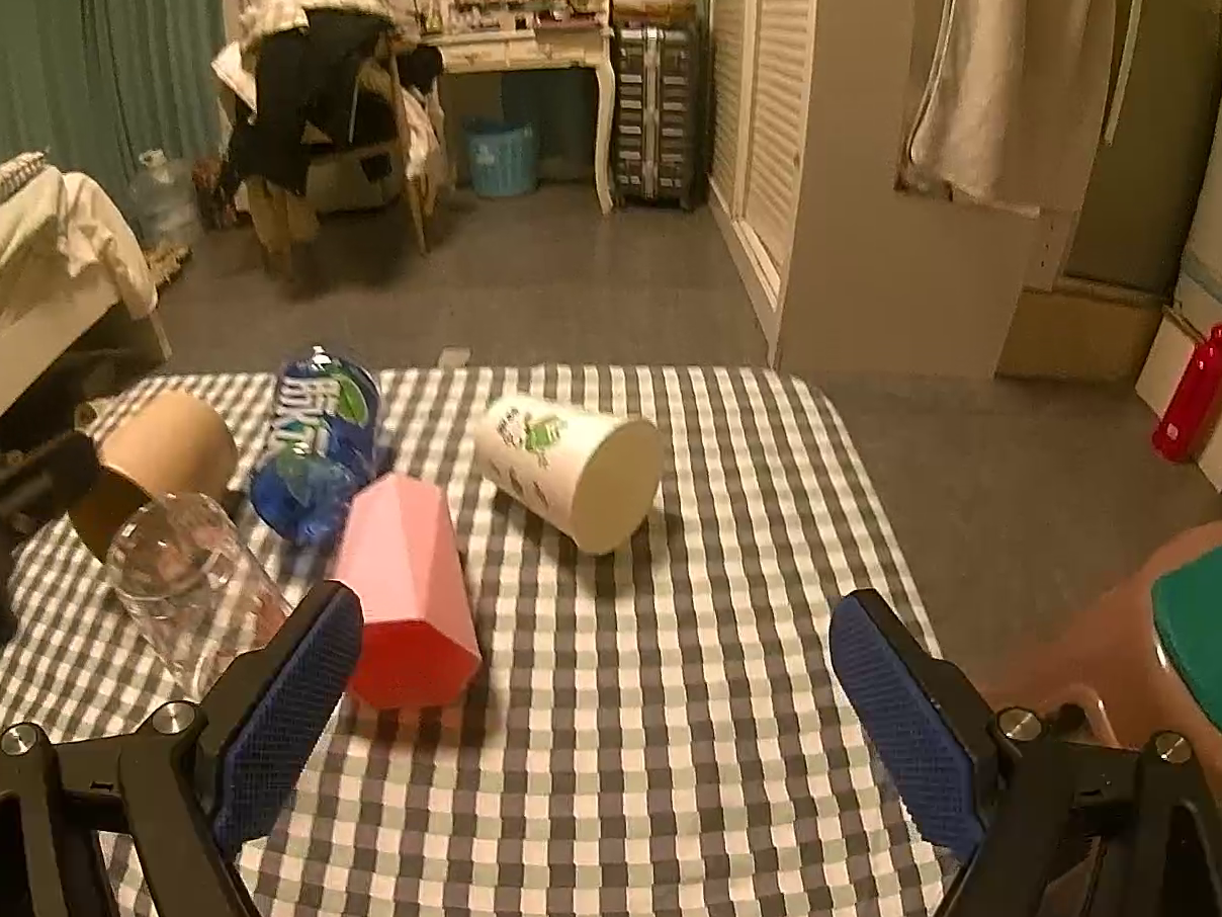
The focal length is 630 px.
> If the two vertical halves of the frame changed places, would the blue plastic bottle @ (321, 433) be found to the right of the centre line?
yes
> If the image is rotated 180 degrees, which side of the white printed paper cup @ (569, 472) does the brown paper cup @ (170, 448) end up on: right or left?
right
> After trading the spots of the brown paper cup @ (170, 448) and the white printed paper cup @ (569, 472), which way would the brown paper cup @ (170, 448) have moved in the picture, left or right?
right
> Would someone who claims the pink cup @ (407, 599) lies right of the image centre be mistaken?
yes
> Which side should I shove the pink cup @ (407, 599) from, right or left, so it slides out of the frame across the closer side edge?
right
